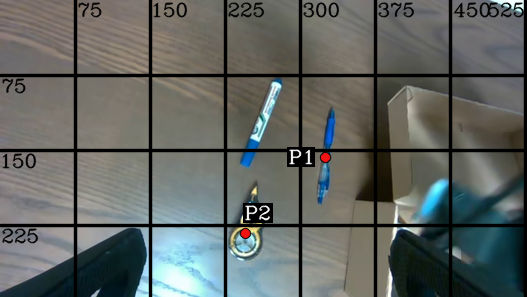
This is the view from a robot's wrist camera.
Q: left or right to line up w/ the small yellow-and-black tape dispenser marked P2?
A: left
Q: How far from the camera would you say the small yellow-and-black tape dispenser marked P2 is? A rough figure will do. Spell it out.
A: thirty-six centimetres
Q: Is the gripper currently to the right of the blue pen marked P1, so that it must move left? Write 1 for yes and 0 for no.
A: 0
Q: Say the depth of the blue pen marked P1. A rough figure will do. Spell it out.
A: forty centimetres
